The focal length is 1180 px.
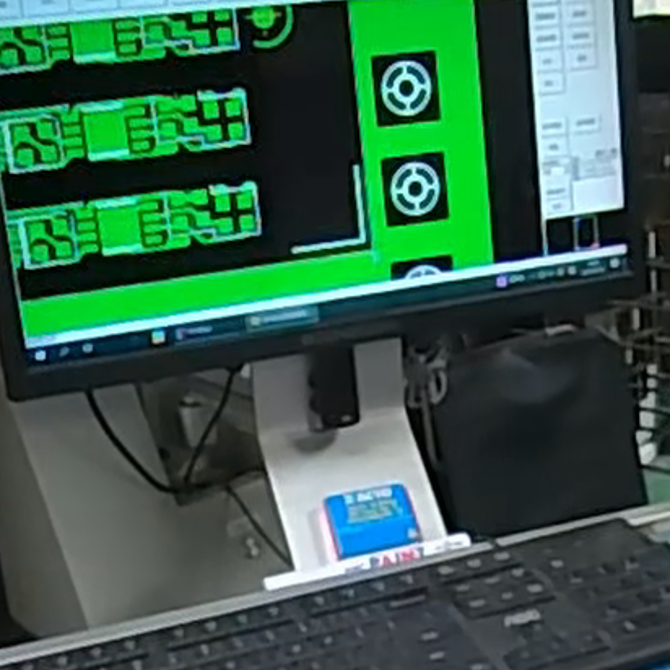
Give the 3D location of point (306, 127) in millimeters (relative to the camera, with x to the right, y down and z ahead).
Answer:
(-18, -128, 737)

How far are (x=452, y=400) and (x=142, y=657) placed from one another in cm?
183.9

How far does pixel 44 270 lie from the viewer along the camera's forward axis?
0.698 meters

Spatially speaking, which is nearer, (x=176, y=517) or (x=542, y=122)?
(x=542, y=122)

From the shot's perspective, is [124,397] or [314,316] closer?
[314,316]

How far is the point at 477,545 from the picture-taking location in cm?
77.5

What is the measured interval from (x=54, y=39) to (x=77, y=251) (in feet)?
0.399

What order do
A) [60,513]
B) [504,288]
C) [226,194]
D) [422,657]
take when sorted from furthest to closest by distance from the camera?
[60,513] → [504,288] → [226,194] → [422,657]

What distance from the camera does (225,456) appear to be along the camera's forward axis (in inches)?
41.93

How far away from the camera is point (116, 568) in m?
0.936

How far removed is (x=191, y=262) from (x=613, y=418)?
2.212 metres

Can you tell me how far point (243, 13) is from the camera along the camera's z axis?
0.713m

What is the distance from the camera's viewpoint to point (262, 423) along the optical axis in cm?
82.1

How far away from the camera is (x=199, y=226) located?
2.375ft

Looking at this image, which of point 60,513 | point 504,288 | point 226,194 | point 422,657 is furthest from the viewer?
point 60,513

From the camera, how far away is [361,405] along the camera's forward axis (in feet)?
2.733

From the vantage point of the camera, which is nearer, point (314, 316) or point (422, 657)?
point (422, 657)

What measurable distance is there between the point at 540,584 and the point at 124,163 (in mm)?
353

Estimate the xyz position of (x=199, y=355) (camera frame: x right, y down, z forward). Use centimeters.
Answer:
(-8.6, 1.3, 74.5)

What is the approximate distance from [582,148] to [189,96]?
270 mm

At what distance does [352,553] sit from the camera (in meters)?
0.789

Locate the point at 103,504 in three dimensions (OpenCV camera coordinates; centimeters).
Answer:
(-18.5, 13.6, 93.7)

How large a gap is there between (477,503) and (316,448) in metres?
1.663
